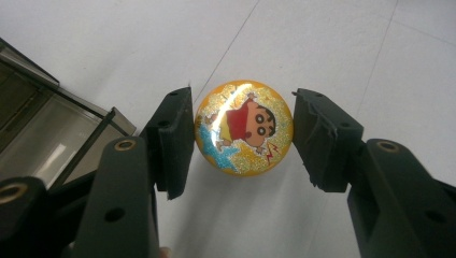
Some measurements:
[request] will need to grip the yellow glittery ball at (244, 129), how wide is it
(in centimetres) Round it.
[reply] About 4 centimetres across.
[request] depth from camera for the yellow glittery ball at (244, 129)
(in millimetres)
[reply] Roughly 93 millimetres from the viewpoint.
